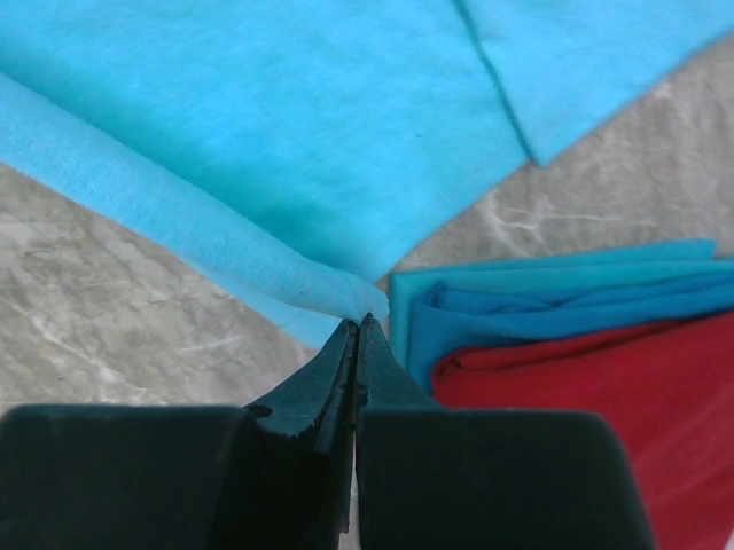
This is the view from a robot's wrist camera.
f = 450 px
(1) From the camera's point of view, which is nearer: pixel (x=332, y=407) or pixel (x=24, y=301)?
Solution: Of pixel (x=332, y=407) and pixel (x=24, y=301), nearest the camera position is pixel (x=332, y=407).
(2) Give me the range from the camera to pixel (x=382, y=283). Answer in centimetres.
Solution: The range from the camera to pixel (x=382, y=283) is 21.1 cm.
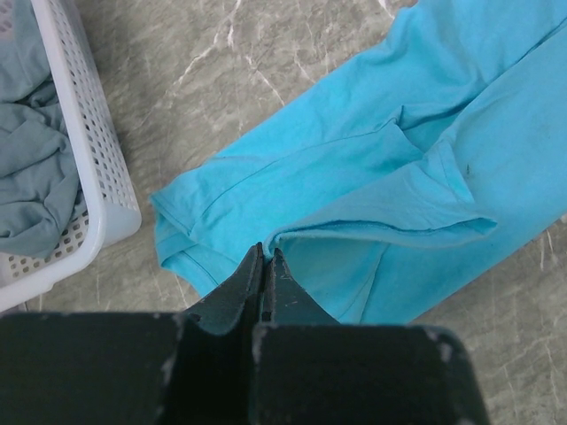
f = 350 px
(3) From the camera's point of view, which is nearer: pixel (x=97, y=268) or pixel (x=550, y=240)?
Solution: Of pixel (x=97, y=268) and pixel (x=550, y=240), nearest the camera position is pixel (x=550, y=240).
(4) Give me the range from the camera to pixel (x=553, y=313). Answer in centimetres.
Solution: The range from the camera to pixel (x=553, y=313) is 26.0 cm.
